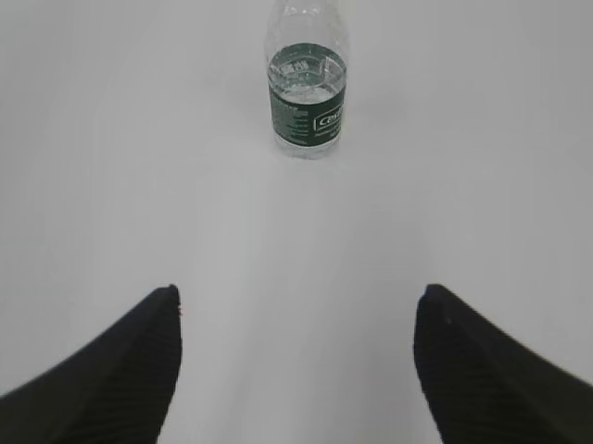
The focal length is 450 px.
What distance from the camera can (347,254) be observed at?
351mm

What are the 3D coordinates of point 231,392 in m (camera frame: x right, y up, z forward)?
(-0.046, -0.127, 0.309)

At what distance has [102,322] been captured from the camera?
33.1cm

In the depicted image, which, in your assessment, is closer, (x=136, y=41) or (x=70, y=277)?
(x=70, y=277)

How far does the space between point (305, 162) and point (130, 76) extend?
7.63 inches

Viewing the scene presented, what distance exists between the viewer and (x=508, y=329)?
1.053ft

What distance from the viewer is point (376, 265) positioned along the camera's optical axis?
1.134ft

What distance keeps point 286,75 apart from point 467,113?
0.605ft

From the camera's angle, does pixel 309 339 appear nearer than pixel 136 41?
Yes

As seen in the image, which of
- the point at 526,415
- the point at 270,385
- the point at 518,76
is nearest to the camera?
the point at 526,415

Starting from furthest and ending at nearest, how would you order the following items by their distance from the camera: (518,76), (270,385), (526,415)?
1. (518,76)
2. (270,385)
3. (526,415)

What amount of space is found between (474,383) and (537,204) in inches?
12.59

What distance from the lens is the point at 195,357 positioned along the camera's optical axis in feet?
1.048

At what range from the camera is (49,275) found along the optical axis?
34.9cm

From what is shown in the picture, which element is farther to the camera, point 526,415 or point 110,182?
point 110,182

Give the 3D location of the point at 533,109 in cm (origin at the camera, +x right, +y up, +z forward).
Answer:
(20.5, 8.3, 40.2)

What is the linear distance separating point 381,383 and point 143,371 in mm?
252

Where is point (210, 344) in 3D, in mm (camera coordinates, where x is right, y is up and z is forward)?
(-63, -99, 323)

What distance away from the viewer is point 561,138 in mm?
387

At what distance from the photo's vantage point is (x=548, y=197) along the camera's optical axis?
0.364m

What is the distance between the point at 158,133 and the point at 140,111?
3.2cm

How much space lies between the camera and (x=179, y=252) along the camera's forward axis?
1.167ft

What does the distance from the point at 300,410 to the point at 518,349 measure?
24.9 centimetres
